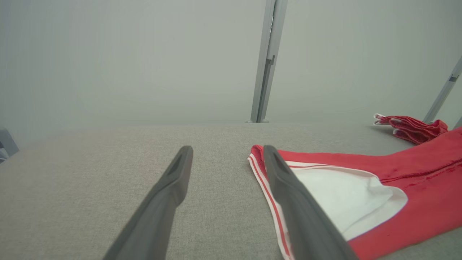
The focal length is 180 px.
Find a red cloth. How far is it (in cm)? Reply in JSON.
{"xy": [417, 132], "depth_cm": 38.0}
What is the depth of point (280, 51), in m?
0.628
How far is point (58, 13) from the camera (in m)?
0.443
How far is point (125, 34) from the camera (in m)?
0.506
